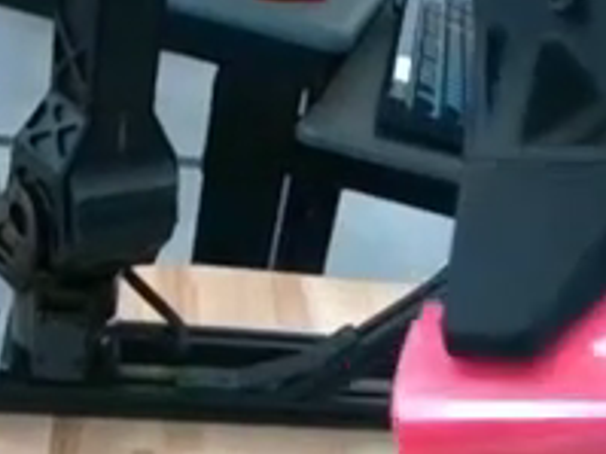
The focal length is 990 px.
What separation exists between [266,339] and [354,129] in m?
0.28

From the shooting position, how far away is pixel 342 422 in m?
0.60

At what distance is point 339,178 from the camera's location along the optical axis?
2.824ft

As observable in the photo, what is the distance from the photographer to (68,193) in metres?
0.49

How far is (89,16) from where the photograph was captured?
0.47 m

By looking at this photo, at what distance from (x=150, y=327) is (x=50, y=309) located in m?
0.09

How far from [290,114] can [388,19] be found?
21.9 cm

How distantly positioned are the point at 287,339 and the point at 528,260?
1.745 feet

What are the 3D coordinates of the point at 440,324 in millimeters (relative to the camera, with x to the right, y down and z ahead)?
(16, 11, 112)

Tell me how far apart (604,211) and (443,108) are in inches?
29.16

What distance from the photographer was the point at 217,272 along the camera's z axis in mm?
716

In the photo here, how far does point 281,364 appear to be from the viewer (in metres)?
0.59

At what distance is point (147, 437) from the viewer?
0.56 m

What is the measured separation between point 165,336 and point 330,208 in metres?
0.33

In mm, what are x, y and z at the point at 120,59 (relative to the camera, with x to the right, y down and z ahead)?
(-83, -76, 481)

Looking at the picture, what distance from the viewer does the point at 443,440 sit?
0.352 ft

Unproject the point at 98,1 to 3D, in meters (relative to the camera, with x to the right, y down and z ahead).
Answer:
(-0.089, -0.099, 0.464)

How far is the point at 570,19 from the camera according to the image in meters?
0.15
